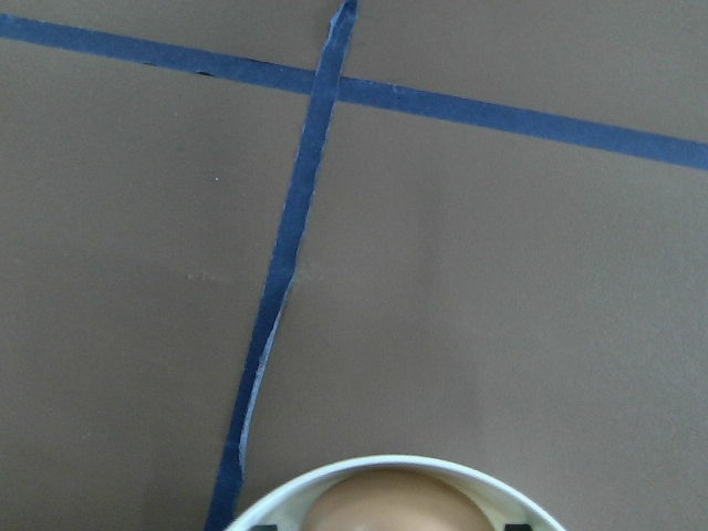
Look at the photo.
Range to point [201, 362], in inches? Its depth is about 7.5 in.
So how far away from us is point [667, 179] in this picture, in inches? The camera is 7.5 in from point [667, 179].
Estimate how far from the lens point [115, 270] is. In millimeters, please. Point [115, 270] sits about 197 mm away.
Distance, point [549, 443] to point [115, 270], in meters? I'd say 0.173 m.
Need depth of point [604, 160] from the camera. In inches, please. It's about 7.6 in away.
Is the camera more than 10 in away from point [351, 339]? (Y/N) N.
